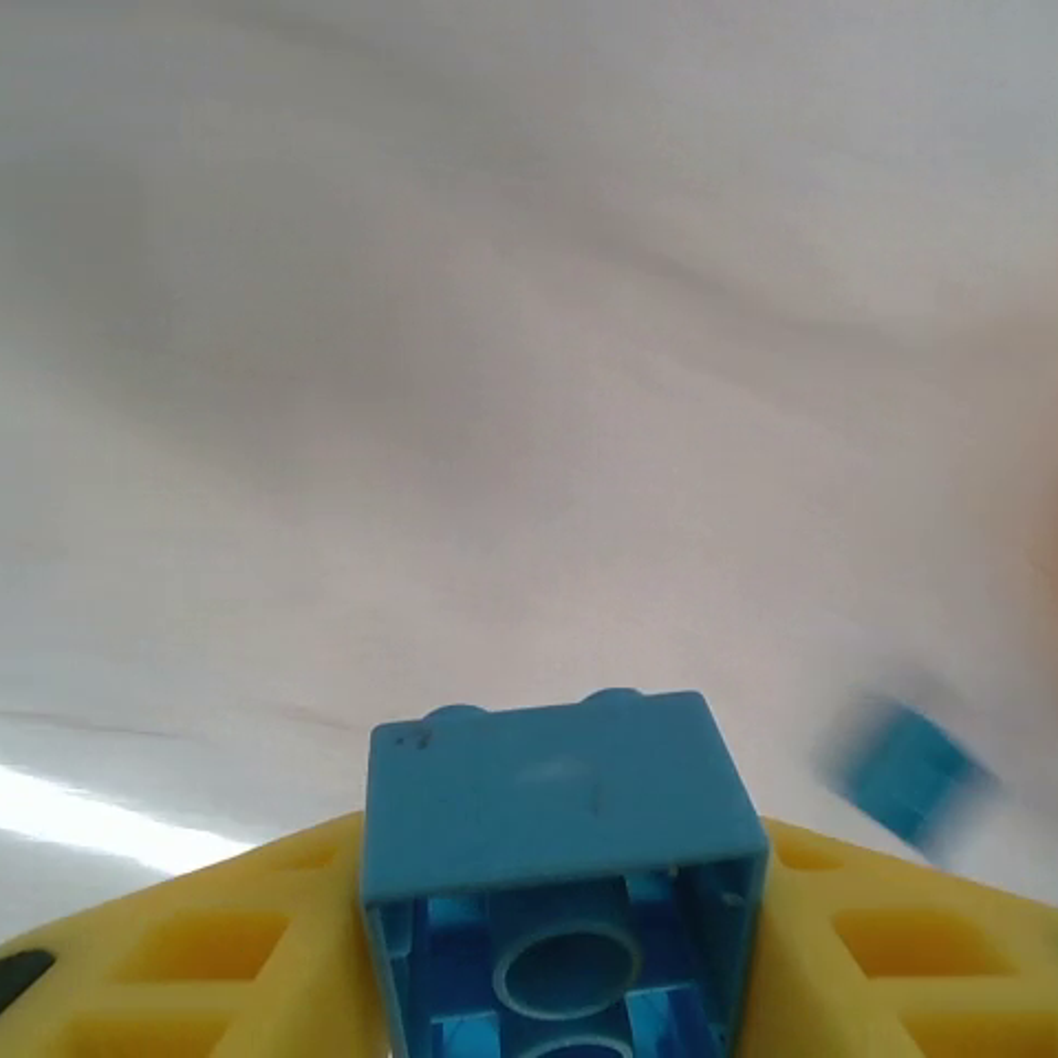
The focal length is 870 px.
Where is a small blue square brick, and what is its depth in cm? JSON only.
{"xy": [565, 865], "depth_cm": 6.5}
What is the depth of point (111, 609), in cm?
14.1
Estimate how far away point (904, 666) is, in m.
0.258
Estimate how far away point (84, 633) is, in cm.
14.0
